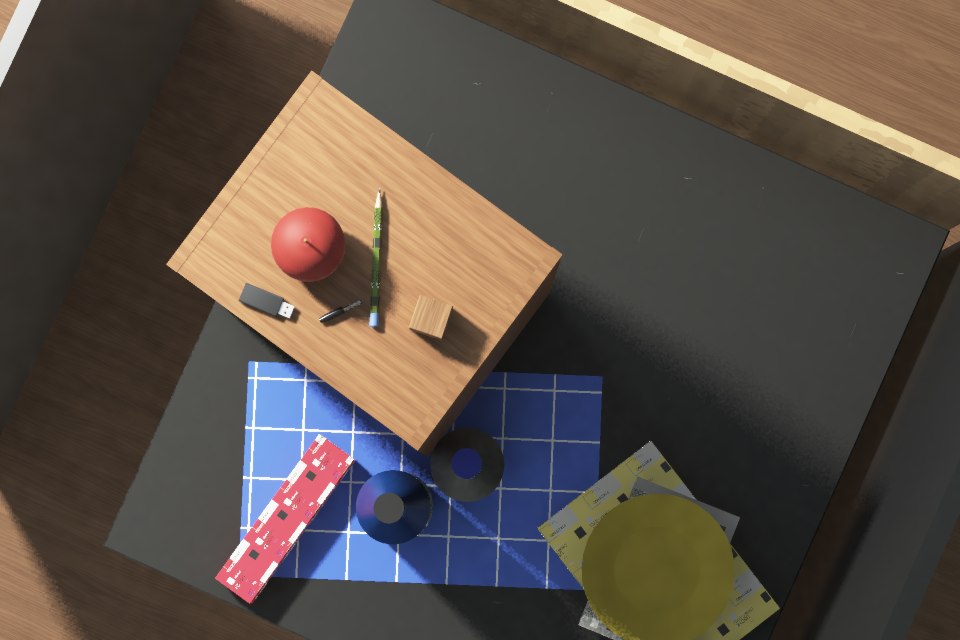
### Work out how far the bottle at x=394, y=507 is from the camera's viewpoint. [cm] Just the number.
247

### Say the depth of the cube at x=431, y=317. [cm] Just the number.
229

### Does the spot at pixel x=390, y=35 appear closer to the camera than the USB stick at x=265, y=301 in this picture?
nope

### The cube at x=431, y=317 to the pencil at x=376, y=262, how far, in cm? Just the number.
8

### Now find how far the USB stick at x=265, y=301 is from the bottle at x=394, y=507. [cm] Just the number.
28

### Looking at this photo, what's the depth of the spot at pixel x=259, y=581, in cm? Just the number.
273

